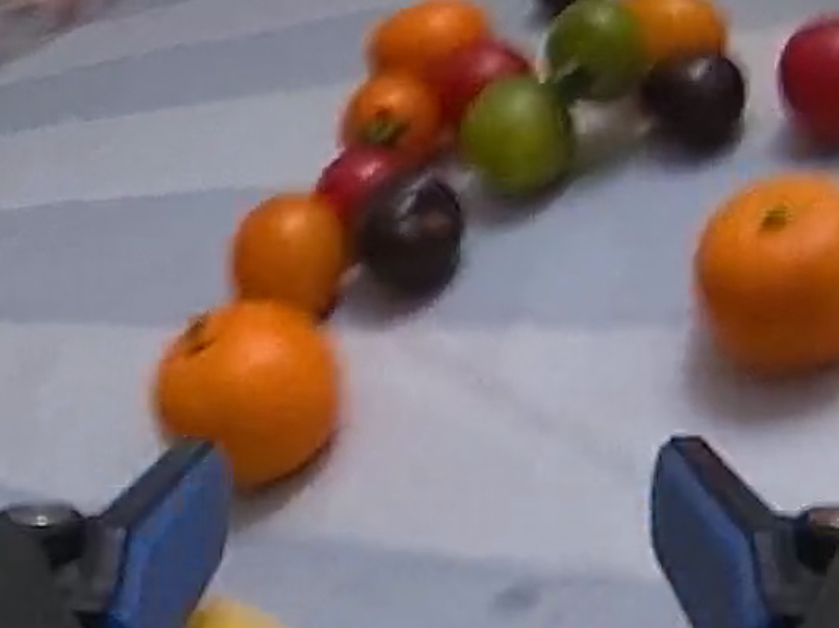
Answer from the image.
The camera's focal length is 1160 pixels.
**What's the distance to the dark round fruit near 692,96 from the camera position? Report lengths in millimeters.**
Maybe 267 millimeters.

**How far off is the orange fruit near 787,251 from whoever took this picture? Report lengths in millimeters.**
Somewhere near 190 millimeters.

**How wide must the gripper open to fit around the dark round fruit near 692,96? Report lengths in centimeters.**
I'd estimate 2.4 centimeters.

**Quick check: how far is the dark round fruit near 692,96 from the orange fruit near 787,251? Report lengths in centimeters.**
About 8.4 centimeters.

